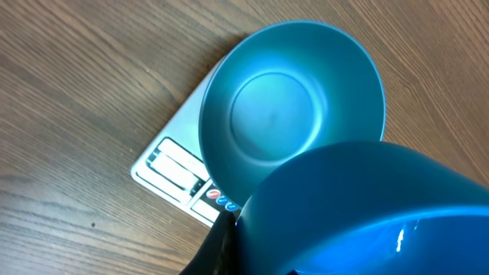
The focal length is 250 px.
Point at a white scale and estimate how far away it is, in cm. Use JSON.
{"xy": [169, 171], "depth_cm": 26.7}
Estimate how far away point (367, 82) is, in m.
0.218
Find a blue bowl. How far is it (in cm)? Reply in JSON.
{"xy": [294, 100], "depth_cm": 26.4}
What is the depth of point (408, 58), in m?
0.339
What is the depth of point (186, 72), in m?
0.266
